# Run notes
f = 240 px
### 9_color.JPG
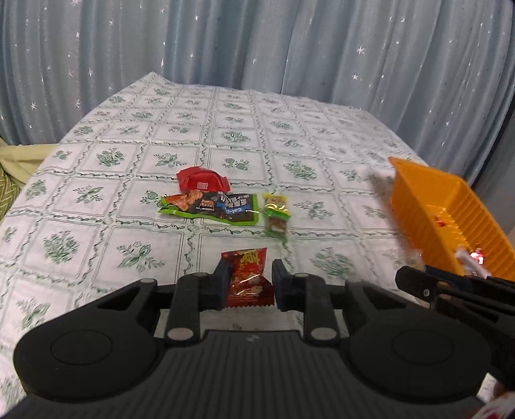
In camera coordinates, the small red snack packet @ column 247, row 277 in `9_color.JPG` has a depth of 0.135 m.
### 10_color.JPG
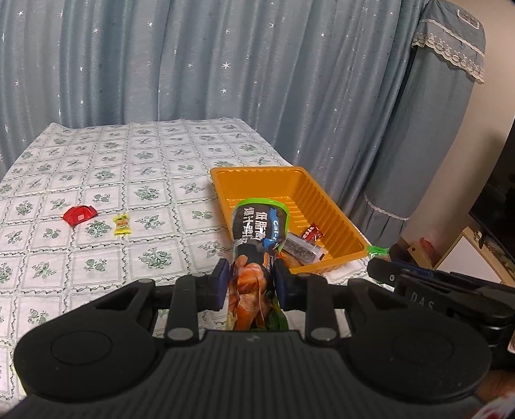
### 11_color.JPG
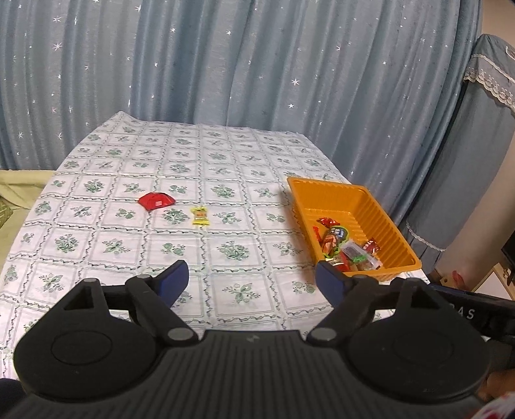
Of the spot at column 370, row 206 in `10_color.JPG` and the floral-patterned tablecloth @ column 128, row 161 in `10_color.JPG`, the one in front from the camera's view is the floral-patterned tablecloth @ column 128, row 161 in `10_color.JPG`.
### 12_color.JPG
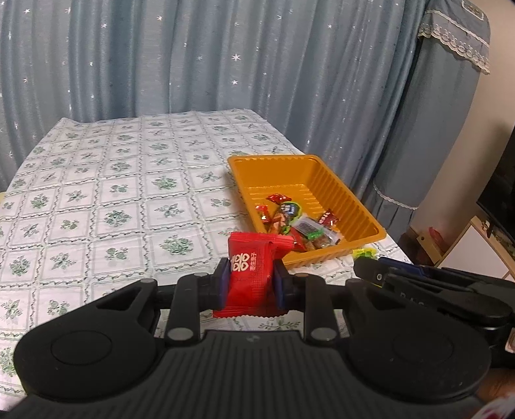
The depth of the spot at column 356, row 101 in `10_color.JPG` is 1.183 m.
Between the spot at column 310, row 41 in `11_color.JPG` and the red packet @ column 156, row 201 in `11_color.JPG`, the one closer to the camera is the red packet @ column 156, row 201 in `11_color.JPG`.
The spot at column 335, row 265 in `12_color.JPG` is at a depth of 0.388 m.
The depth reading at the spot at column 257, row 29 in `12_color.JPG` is 0.726 m.
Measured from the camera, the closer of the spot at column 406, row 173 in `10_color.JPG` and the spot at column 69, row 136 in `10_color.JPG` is the spot at column 69, row 136 in `10_color.JPG`.
